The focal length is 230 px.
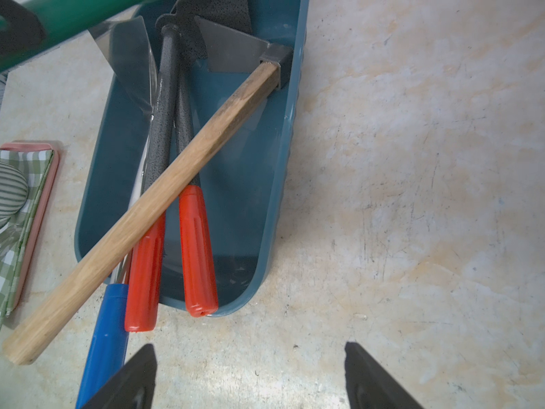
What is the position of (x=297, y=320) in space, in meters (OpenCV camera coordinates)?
(0.025, 0.111, 0.234)

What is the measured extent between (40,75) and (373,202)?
0.746m

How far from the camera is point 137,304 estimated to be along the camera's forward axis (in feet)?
0.556

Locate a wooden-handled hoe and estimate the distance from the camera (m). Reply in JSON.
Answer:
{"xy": [141, 212], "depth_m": 0.178}

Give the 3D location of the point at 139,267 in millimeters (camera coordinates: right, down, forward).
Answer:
(-110, 49, 177)

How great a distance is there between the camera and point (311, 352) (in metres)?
0.224

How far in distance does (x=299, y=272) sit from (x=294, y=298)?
0.084 ft

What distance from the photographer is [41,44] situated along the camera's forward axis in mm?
126

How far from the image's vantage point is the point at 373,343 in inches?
8.36

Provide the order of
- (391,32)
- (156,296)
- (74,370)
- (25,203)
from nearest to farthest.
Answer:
(156,296) < (391,32) < (74,370) < (25,203)

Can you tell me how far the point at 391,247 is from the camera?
0.225 meters

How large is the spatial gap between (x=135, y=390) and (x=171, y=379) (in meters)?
0.249

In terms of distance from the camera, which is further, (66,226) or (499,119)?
(66,226)

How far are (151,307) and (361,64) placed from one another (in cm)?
31.2

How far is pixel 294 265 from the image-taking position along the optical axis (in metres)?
0.247

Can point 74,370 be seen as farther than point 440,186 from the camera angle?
Yes

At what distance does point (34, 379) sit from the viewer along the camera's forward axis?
31.7 cm

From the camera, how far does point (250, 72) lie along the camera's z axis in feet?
1.004
